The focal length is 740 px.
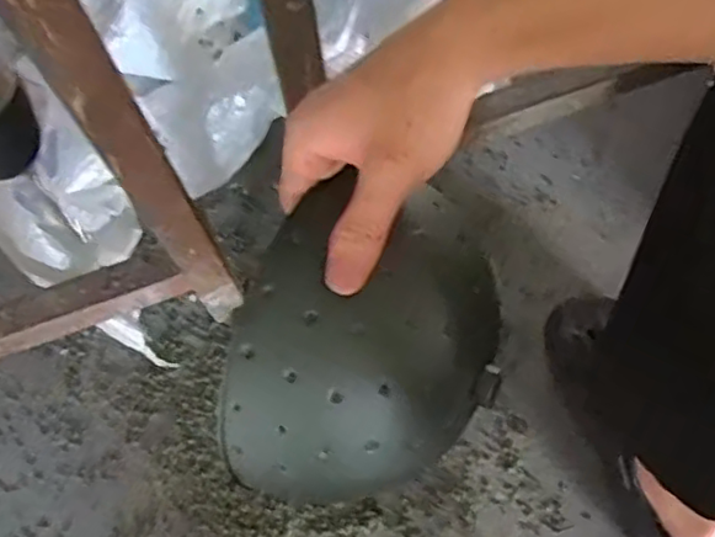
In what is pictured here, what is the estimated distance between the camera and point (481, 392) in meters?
0.402

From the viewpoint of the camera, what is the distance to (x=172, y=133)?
697 millimetres

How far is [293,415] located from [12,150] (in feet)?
0.557

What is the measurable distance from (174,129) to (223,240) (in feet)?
0.714

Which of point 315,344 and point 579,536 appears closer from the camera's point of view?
point 315,344

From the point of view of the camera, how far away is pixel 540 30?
327 mm

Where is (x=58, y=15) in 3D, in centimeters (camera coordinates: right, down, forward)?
(-16.9, -14.3, 42.7)

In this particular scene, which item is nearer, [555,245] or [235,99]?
[235,99]

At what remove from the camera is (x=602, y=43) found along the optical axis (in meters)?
0.328

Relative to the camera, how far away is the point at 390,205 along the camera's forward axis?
33.7 cm

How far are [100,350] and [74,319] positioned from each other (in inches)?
4.54

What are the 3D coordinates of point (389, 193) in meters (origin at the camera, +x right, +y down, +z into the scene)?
(0.015, -0.034, 0.336)

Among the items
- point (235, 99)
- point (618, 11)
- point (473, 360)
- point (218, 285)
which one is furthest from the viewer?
point (218, 285)

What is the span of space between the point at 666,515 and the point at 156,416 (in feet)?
1.712

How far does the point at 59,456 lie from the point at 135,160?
0.406m

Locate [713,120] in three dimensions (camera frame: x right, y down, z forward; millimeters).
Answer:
(197, -82, 403)

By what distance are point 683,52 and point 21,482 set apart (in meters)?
0.753

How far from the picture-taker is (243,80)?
690 mm

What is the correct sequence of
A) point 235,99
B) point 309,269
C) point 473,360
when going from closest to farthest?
point 309,269 → point 473,360 → point 235,99

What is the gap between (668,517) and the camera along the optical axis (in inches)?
25.91

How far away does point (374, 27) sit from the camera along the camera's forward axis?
0.684 meters

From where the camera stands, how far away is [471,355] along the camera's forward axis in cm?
40.0

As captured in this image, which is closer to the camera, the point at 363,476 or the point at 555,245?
the point at 363,476
